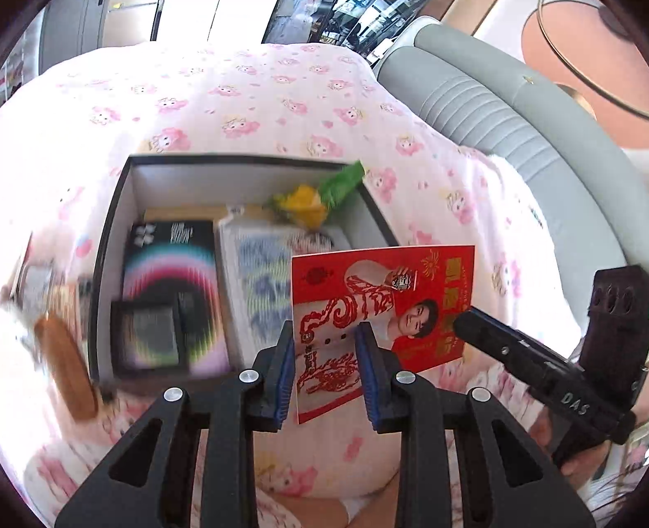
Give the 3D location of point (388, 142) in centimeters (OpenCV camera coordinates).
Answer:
(15.3, -29.0, 54.5)

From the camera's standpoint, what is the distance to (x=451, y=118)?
2.375 feet

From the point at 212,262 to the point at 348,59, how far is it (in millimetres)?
1046

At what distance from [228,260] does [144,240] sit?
0.10 metres

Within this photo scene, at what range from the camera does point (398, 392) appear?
0.07 m

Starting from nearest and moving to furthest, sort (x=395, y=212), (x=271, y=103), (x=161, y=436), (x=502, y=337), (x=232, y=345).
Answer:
1. (x=161, y=436)
2. (x=502, y=337)
3. (x=232, y=345)
4. (x=395, y=212)
5. (x=271, y=103)

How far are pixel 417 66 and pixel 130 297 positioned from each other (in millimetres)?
1275

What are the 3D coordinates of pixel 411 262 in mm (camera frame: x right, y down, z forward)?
(48, -1, 135)

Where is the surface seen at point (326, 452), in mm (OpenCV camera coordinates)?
(3, 220, 237)

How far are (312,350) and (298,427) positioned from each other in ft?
0.62

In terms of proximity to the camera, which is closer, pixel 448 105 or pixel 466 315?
pixel 466 315

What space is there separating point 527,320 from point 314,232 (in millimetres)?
421

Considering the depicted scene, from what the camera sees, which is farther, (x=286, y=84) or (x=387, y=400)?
(x=286, y=84)

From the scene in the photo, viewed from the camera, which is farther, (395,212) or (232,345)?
(395,212)

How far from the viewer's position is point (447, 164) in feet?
1.68

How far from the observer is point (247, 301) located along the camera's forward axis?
0.832ft

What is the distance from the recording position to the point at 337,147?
510 mm

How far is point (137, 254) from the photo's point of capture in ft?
0.73

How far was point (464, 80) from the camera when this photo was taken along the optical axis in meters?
0.68

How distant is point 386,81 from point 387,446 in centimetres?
136.9

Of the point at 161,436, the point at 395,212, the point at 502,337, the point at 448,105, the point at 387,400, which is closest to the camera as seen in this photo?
the point at 161,436

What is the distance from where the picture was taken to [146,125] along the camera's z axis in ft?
1.19

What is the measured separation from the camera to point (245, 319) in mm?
243
